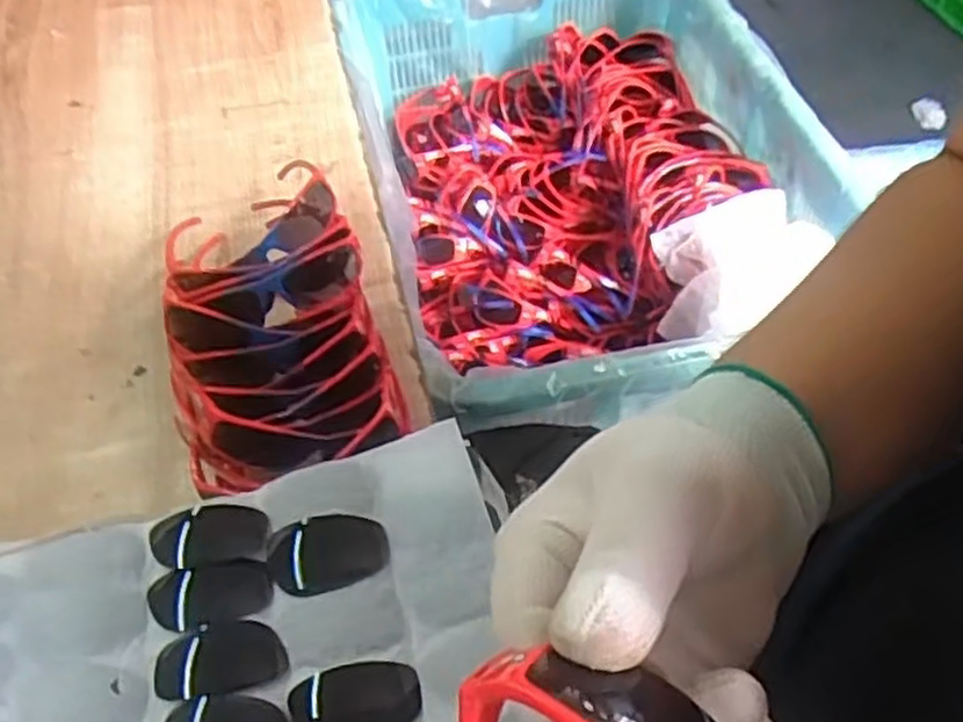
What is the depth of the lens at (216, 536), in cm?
42.2
